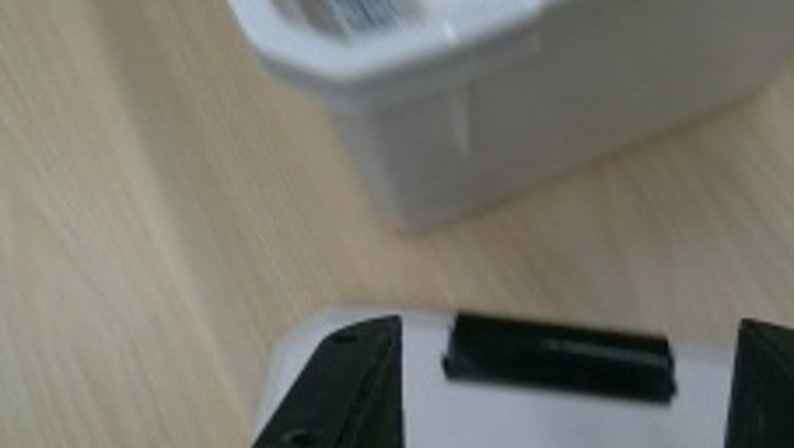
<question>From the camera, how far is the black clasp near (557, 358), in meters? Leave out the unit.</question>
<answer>0.231</answer>
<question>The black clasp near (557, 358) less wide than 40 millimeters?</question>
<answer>yep</answer>
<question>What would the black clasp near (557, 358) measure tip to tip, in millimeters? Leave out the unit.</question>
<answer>68</answer>
